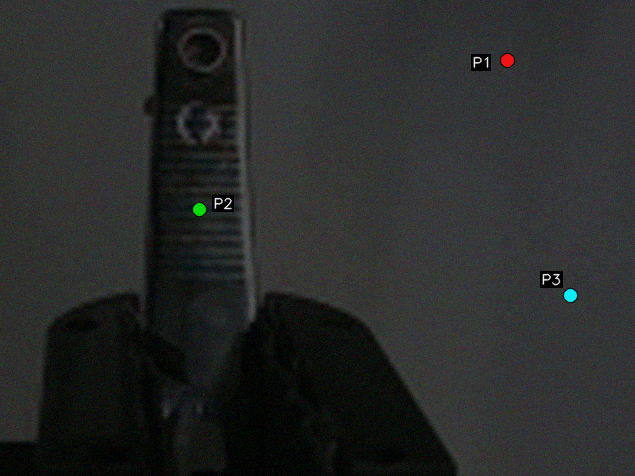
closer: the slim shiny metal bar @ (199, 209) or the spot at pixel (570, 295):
slim shiny metal bar @ (199, 209)
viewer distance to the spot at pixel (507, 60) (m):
0.327
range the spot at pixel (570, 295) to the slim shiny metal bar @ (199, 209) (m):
0.205
